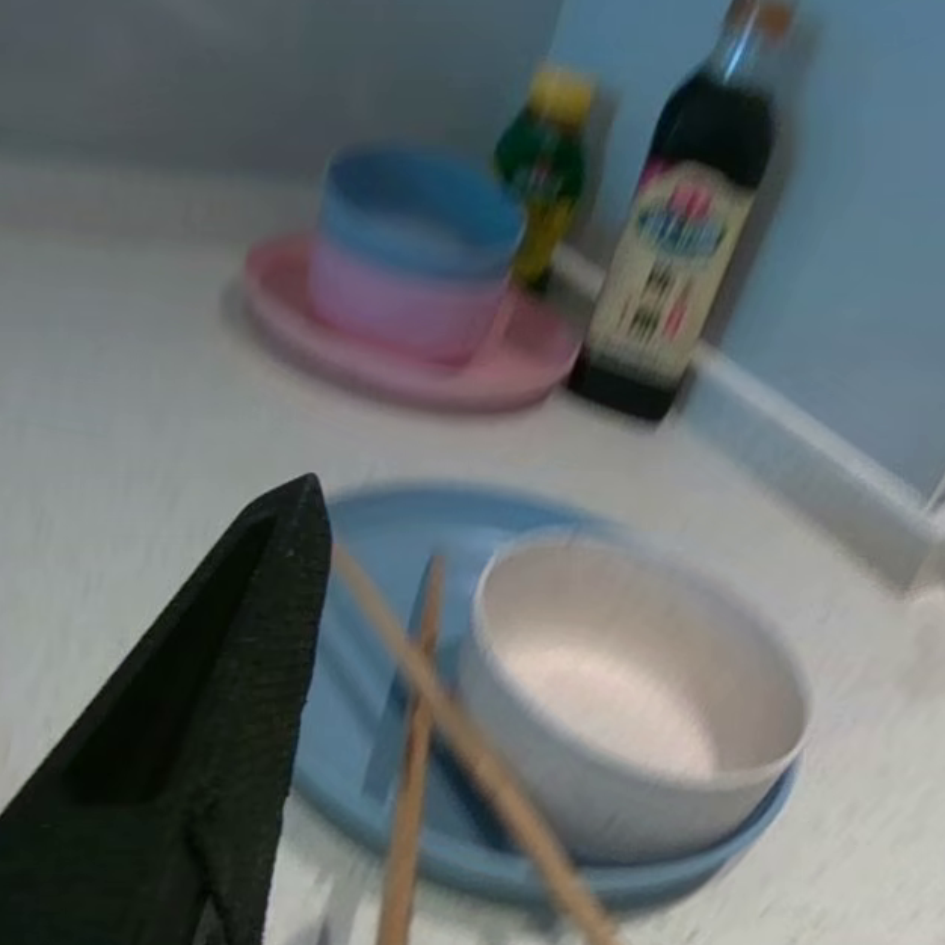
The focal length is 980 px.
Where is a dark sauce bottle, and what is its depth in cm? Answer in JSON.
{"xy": [714, 136], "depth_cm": 53.6}
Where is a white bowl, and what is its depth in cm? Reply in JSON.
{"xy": [627, 680], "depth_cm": 37.5}
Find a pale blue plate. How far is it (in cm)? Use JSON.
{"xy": [399, 524], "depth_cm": 39.9}
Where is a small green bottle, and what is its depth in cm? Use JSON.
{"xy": [539, 147], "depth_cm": 66.4}
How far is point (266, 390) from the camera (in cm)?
49.4
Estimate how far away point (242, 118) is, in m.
0.64
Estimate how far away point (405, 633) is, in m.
0.35
